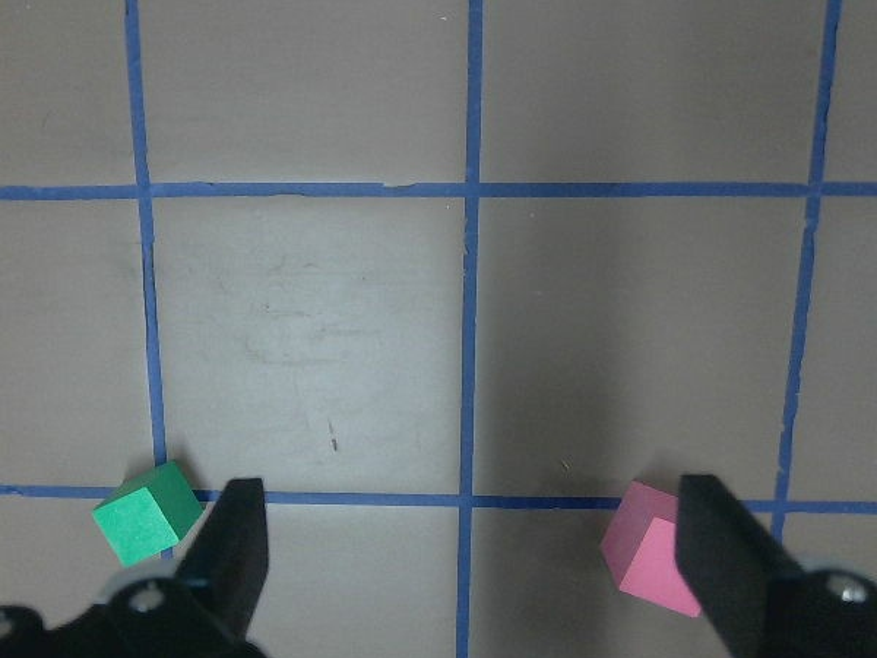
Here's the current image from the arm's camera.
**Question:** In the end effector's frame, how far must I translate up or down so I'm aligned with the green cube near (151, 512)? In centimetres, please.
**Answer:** 16.5 down

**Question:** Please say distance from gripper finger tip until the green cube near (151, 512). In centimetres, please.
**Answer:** 40.6

